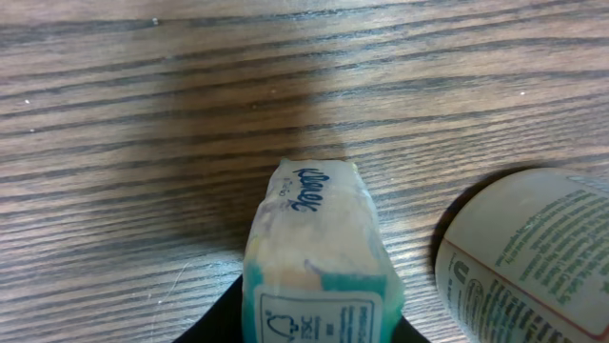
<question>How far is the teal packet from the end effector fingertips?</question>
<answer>4.2 centimetres</answer>
